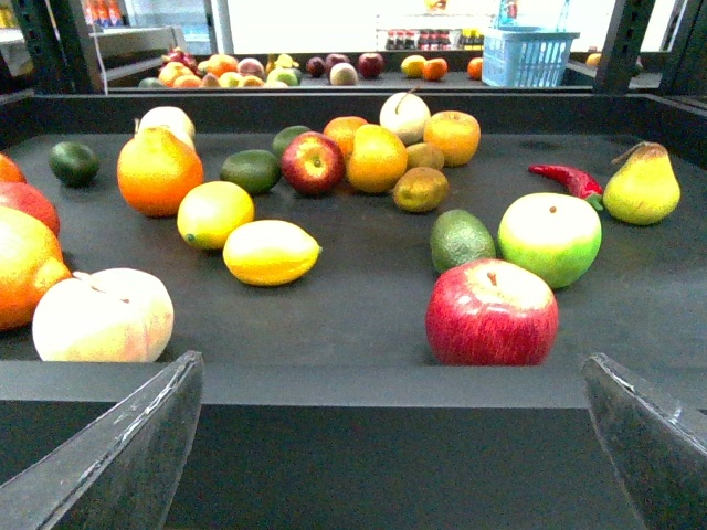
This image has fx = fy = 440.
In this picture, how far from the camera is the shelf @ column 365, row 321 (millimeters)? Format: JSON

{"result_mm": 354}

Tell which is farther away: point column 196, row 293 or point column 78, row 460. Format: JSON

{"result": "point column 196, row 293"}

I want to know how far point column 656, row 213 is from the camera. [millimeters] Format: JSON

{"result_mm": 487}

Check if point column 436, row 245 is closer to camera than point column 689, row 448. Format: JSON

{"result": false}

Find the distance between point column 388, row 317 and the camera. [millimeters] Format: JSON

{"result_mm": 360}

Where along the depth axis is point column 593, row 322, counting from the camera (millimeters)? Format: JSON

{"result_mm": 346}

